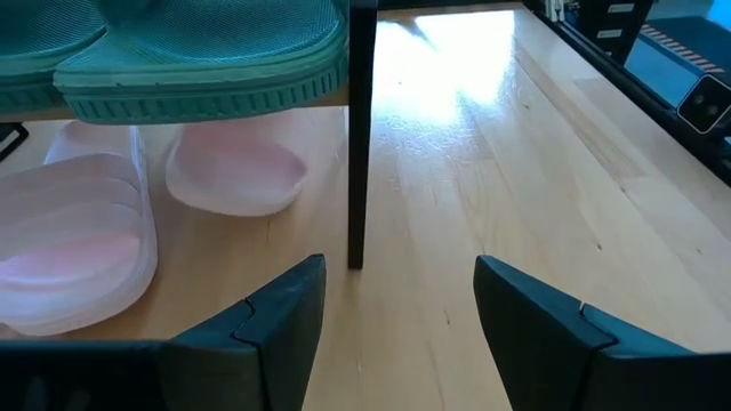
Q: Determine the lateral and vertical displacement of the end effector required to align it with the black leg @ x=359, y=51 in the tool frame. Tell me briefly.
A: It's 1.4 cm to the left and 6.5 cm up.
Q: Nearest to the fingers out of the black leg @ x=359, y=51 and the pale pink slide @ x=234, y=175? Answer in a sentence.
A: Looking at the black leg @ x=359, y=51 and the pale pink slide @ x=234, y=175, the one closer to the robot's fingers is the black leg.
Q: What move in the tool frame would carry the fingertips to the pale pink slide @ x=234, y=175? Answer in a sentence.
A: Shift 14.0 cm to the left, 3.4 cm down and 24.7 cm forward.
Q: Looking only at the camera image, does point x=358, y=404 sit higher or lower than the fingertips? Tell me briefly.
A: In the camera image, point x=358, y=404 appears lower than the fingertips.
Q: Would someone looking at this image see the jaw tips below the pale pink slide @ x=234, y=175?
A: Yes.
